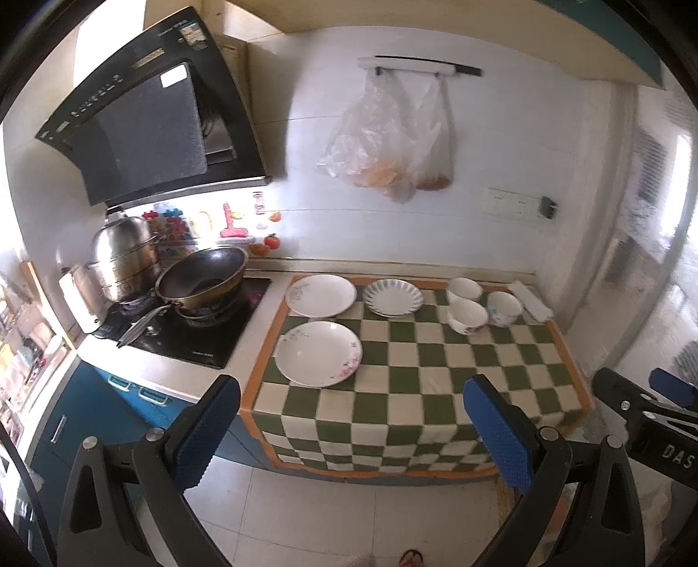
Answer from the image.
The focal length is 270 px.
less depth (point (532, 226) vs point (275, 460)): Point (275, 460).
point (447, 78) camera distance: 564 mm.
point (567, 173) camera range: 646 mm.
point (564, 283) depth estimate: 735 mm.
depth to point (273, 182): 815 mm.
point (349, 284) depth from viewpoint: 867 mm.
